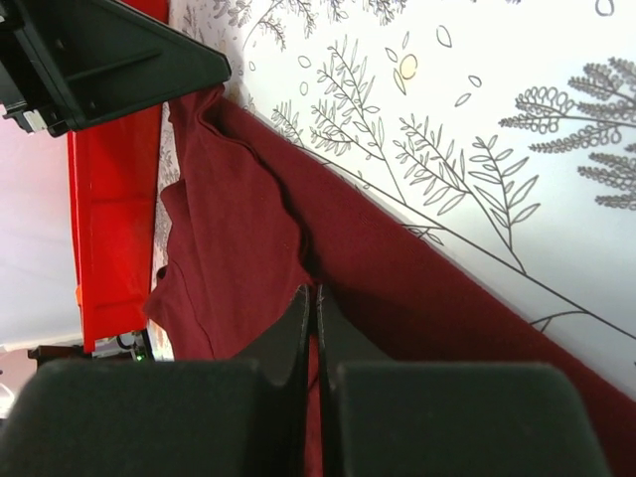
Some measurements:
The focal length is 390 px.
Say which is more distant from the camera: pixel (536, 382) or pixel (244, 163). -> pixel (244, 163)
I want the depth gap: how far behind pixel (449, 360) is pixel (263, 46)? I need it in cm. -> 8.8 centimeters
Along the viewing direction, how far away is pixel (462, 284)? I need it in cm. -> 10.7 centimeters
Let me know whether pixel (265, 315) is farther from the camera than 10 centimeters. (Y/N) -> Y
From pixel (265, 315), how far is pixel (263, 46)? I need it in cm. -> 14.0 centimeters
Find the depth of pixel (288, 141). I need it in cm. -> 18.4 centimeters
